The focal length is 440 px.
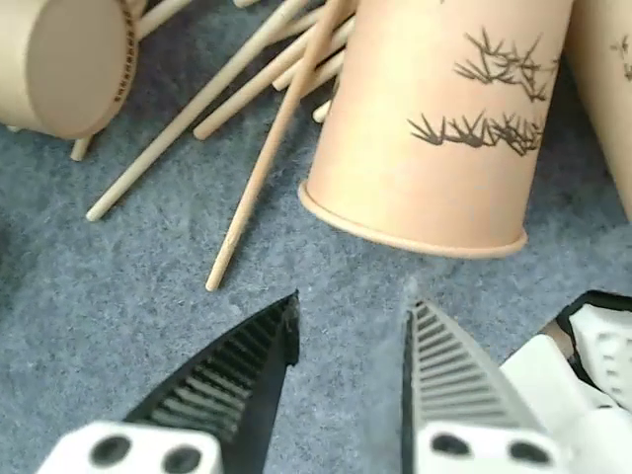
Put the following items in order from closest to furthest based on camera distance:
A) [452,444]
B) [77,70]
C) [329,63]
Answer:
[452,444], [77,70], [329,63]

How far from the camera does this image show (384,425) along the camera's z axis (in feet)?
0.733

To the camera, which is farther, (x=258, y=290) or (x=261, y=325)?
(x=258, y=290)

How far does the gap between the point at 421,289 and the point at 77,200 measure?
0.164m

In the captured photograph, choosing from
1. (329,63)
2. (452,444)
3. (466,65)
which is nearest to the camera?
(452,444)

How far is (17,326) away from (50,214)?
2.85 inches

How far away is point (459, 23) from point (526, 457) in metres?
0.091

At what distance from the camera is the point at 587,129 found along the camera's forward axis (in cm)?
16.6

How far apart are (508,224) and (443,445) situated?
6.9 centimetres

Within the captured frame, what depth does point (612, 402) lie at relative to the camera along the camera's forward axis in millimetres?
180

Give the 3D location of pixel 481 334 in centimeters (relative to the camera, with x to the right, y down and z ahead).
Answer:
(7.3, 4.3, 19.8)

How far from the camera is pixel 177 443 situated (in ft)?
0.245

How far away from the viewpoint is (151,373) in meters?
0.237

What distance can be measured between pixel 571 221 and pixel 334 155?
0.111m

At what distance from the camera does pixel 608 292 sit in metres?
0.182

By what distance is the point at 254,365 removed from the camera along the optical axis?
0.102m

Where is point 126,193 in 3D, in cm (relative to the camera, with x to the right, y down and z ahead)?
(-8.6, -2.0, 20.5)

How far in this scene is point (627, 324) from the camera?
0.176 meters

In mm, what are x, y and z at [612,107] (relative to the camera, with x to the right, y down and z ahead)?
(83, -36, 125)

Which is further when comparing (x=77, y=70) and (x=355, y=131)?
(x=77, y=70)

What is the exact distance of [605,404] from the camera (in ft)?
0.576

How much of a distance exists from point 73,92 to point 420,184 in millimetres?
117

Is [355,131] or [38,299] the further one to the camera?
[38,299]
